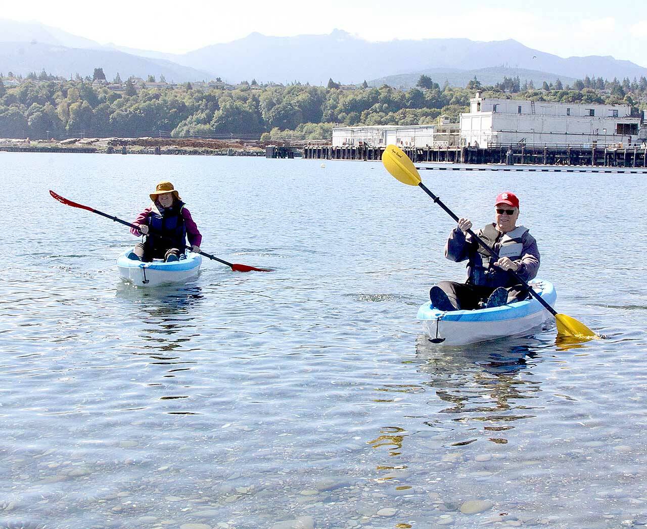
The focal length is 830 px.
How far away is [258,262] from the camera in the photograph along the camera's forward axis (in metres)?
22.3

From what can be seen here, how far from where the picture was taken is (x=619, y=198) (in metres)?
55.1

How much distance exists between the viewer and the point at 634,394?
32.5 ft

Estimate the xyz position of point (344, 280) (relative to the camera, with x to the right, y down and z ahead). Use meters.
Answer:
(0.48, 0.36, 19.09)

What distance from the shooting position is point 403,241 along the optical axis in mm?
28031

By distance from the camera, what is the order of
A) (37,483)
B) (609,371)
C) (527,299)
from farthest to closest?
(527,299)
(609,371)
(37,483)

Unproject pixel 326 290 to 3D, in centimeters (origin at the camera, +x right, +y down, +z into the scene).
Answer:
(7, 55, 1761)

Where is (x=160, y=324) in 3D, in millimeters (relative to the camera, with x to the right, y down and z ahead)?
(-2693, 997, 13688)

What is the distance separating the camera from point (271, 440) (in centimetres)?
812

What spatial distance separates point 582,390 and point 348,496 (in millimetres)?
4350

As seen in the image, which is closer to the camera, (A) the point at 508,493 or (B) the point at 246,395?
(A) the point at 508,493

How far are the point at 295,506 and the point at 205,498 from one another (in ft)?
2.46

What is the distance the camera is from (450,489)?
23.1 feet

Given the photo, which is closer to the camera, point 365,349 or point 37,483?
point 37,483

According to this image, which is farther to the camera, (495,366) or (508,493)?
(495,366)

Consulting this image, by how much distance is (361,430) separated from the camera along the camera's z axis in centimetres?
847

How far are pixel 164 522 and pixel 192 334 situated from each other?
264 inches

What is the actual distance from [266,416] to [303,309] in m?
6.57

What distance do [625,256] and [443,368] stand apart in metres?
15.2

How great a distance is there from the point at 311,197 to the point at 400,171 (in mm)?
40176

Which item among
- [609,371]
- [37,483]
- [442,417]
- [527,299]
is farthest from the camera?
[527,299]

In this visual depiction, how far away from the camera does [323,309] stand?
15281mm

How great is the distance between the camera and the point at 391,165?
1418 centimetres
